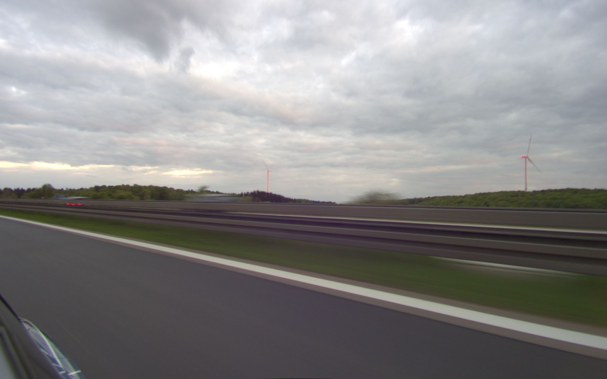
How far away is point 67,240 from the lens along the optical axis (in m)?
10.4

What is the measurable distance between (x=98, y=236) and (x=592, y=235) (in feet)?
44.5

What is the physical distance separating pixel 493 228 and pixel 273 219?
584 centimetres

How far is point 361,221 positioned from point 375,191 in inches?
745

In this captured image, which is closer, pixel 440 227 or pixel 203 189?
pixel 440 227

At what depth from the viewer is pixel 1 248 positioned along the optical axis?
894 centimetres

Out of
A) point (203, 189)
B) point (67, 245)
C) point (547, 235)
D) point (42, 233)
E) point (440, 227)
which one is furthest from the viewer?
point (203, 189)

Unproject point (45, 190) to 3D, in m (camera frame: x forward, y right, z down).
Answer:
(73.93, -59.32, 0.58)

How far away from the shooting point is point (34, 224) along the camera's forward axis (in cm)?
1660

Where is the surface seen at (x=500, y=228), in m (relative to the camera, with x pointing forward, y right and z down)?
(6.29, 4.02, 0.77)

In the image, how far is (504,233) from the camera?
6.06 m

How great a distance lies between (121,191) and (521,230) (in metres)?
65.1

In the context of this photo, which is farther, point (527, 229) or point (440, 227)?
point (440, 227)

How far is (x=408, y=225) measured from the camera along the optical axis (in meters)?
7.35

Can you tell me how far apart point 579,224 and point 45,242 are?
43.2 feet

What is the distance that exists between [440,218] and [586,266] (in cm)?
175

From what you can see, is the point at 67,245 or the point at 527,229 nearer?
the point at 527,229

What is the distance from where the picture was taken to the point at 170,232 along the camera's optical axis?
1082 centimetres

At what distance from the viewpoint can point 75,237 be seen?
36.8 feet

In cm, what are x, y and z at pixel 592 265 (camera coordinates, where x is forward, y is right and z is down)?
(368, 343, 88)

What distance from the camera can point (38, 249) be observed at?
8699 mm

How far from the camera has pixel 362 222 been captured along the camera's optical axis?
27.3 feet

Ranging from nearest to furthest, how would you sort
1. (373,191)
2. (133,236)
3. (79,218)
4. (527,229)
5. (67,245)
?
(527,229)
(67,245)
(133,236)
(79,218)
(373,191)
